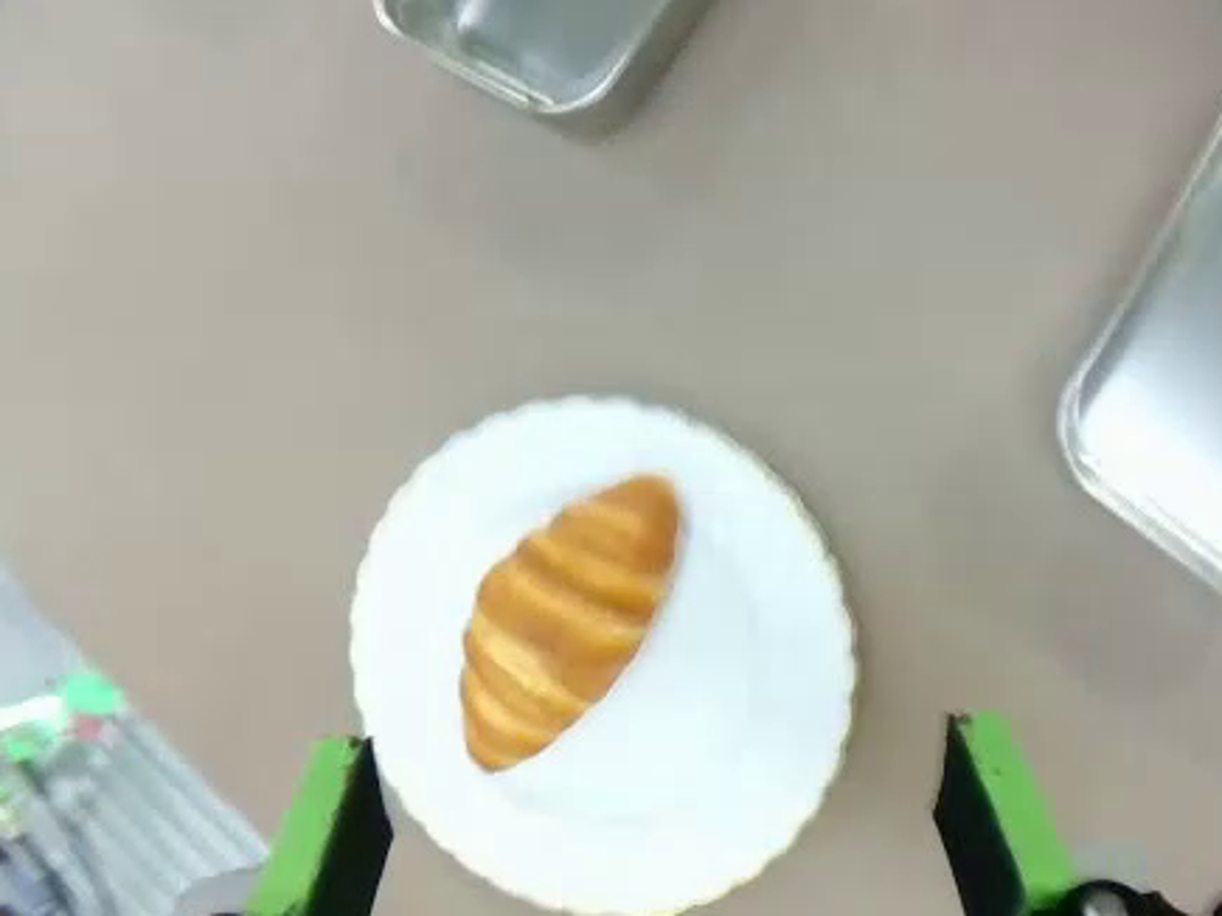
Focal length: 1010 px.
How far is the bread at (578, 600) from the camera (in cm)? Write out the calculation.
Actual size ≈ 12.8 cm
Edges: (464, 715), (679, 500)
Size in pixels = sqrt((679 - 464)^2 + (715 - 500)^2) = 304 px
Distance = focal length * actual size / size in pixels = 1010 * 12.8 / 304 = 42.5 cm
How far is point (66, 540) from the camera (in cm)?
52.7
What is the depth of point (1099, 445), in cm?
36.9
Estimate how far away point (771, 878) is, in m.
0.409
